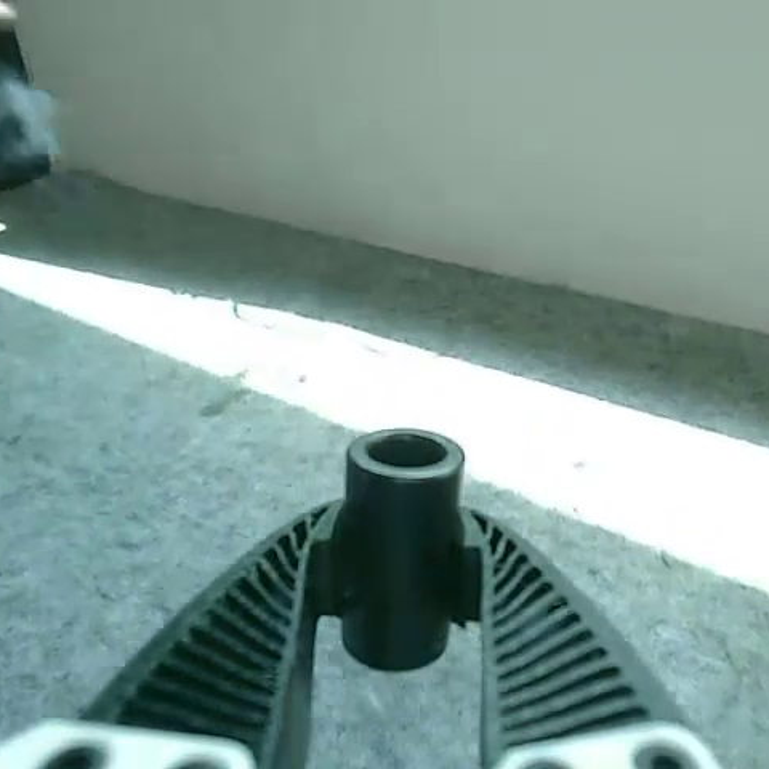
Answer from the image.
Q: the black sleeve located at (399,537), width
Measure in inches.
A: 0.8 in.
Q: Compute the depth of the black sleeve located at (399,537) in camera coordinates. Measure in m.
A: 0.109 m.
